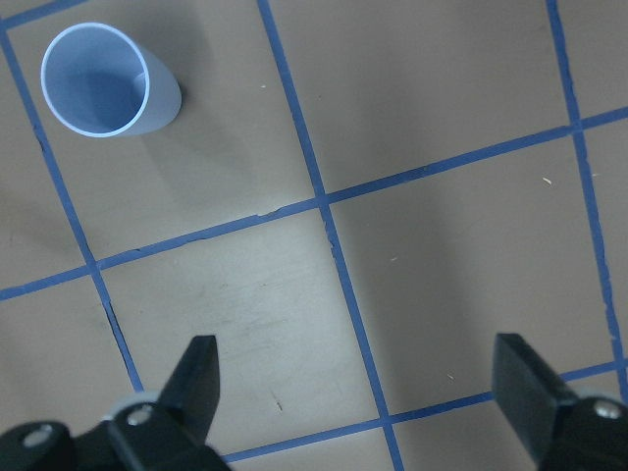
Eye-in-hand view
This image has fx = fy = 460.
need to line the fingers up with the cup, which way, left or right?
Left

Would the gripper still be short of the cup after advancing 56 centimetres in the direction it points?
No

